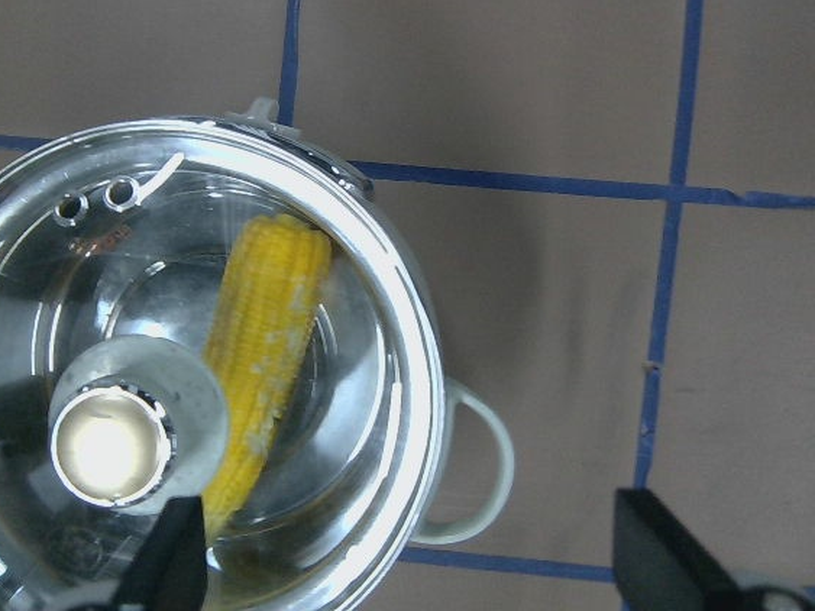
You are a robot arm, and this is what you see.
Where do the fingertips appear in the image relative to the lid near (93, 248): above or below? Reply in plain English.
The fingertips appear below the lid near (93, 248) in the image.
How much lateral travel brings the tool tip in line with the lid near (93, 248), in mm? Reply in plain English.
The sideways correction needed to align the end effector with the lid near (93, 248) is 150 mm to the left.
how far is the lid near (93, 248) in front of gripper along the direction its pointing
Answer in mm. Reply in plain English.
Along where the gripper points, the separation between its tips and the lid near (93, 248) is 197 mm.
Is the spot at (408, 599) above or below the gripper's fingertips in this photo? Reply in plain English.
In the photo, the spot at (408, 599) is below the gripper's fingertips.
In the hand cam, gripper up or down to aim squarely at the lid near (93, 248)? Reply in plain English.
In this camera frame, the fingers aim at the lid near (93, 248) once they move up.
